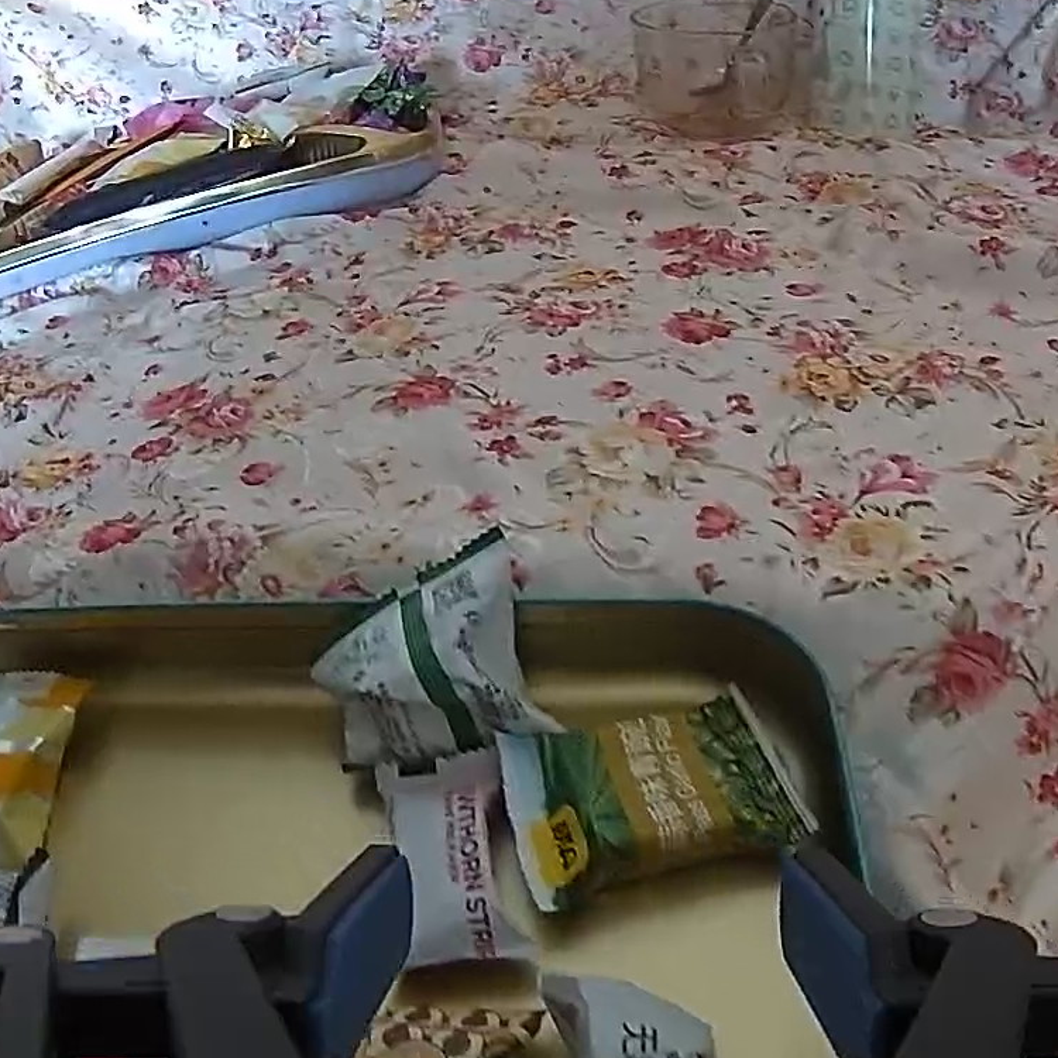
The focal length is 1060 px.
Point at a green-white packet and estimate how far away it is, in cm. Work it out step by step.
Location: (425, 675)
Endpoints: (322, 686), (514, 632)
Size in pixels = √((514 − 322)² + (686 − 632)²) = 199 px
Actual size ≈ 5.4 cm
Distance from the camera = focal length × actual size ÷ size in pixels = 1060 × 5.4 ÷ 199 = 28.8 cm
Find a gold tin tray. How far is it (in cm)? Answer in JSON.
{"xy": [206, 790], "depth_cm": 27.8}
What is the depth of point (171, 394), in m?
0.41
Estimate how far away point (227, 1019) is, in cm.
7.2
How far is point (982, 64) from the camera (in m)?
0.58
